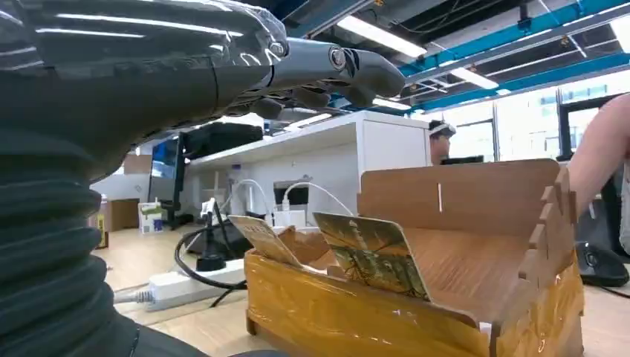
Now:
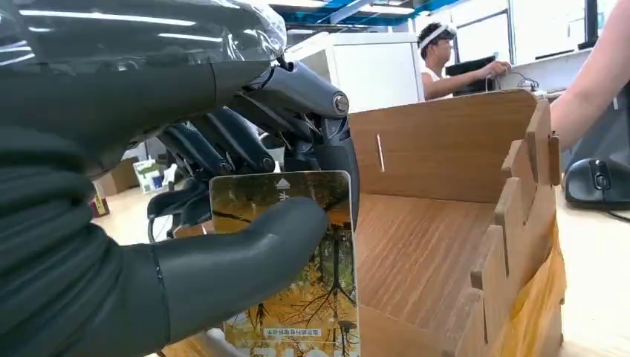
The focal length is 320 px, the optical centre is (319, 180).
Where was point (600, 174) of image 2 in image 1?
[591, 253]
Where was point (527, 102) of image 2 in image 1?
[541, 170]
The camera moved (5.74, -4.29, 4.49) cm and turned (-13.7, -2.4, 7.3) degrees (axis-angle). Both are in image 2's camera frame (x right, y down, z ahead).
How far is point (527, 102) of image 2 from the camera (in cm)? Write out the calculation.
Match in image 1: (541, 170)
Lens distortion: small
Without the rotation = (541, 170) rotated by (13.7, 2.4, -7.3) degrees = (565, 58)
Shift in y = 58 − 102 = -44 px
Pixels from centre = 58 − 180 = -122 px
Depth = (focal length × move down − pixels from centre × move ahead) ÷ shift = (320 × (-4.29) − (-122) × 4.49) ÷ (-44) = (-1372.8 − (-547.78)) ÷ (-44) = -825.02 ÷ (-44) = 18.8 cm
